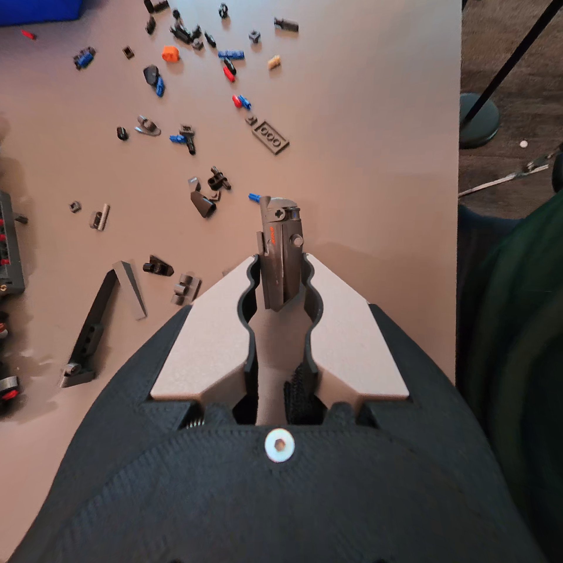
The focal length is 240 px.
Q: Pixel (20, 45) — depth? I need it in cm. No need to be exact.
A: 26 centimetres.
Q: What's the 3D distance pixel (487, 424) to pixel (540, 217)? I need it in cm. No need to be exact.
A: 15 centimetres.
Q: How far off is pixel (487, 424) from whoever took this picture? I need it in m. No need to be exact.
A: 0.15 metres.
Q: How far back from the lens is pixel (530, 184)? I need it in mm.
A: 891 millimetres.
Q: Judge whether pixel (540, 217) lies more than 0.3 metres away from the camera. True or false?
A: False.
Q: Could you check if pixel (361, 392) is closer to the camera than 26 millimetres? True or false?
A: False.
